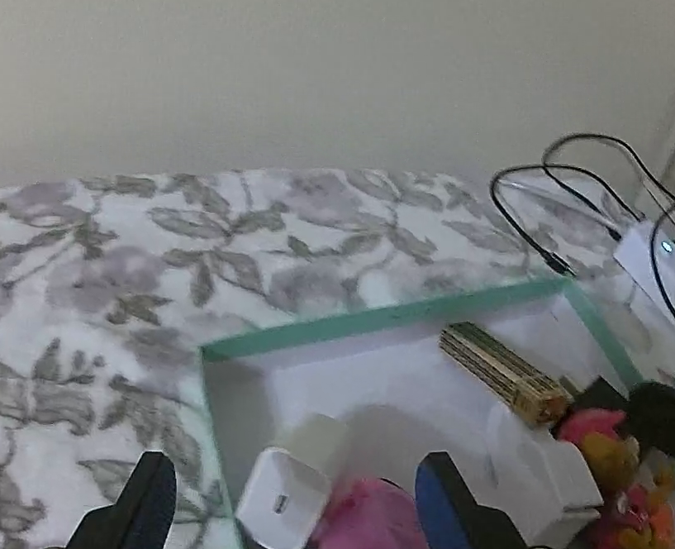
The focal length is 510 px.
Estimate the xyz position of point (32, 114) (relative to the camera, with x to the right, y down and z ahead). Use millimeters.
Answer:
(-240, -137, 342)

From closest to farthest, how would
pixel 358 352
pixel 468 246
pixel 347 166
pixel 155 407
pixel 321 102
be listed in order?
pixel 155 407
pixel 358 352
pixel 468 246
pixel 321 102
pixel 347 166

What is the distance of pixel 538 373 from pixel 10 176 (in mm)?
423

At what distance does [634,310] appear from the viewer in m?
0.338

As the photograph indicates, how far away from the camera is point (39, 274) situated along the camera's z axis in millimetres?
279

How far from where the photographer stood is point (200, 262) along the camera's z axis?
0.303 m

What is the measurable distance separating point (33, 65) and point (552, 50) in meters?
0.433

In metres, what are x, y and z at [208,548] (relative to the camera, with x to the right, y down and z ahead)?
(-0.053, 0.113, 0.184)

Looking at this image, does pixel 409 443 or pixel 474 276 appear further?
pixel 474 276

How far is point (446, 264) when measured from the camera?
332 millimetres

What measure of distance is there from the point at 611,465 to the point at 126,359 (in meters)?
0.238

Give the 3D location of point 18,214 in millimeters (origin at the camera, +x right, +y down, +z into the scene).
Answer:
(-232, -50, 319)

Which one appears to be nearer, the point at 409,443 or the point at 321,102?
the point at 409,443

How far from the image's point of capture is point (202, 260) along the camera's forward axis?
30.5 cm

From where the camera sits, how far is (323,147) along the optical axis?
430 mm

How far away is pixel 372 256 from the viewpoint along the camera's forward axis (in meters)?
0.329

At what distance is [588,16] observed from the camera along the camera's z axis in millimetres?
378

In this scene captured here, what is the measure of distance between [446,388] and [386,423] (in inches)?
1.62

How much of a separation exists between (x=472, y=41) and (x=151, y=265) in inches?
12.24

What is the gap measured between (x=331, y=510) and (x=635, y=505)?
0.133m

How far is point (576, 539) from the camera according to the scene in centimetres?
17.5

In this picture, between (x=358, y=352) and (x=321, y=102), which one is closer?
(x=358, y=352)

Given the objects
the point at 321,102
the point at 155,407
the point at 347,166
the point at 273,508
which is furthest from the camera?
the point at 347,166
